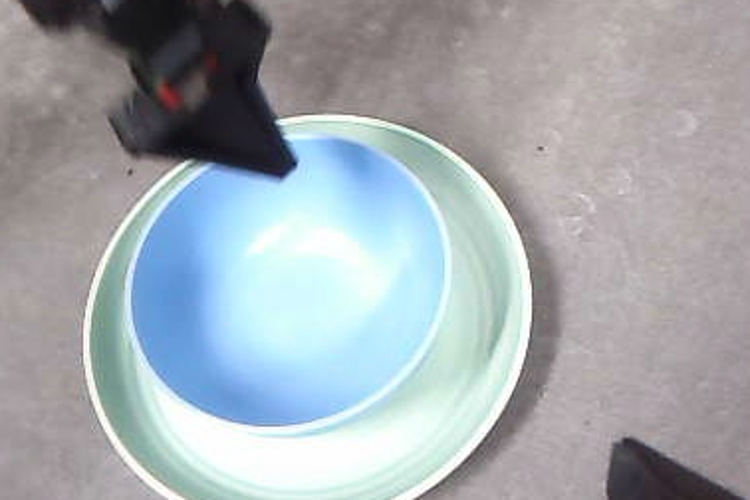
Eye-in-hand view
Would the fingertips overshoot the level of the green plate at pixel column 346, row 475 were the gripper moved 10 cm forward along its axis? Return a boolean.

False

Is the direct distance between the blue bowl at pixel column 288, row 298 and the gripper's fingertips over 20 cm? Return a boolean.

True

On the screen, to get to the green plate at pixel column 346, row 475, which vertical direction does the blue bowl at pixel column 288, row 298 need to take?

Down.

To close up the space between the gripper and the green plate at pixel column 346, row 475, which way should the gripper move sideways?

Right.

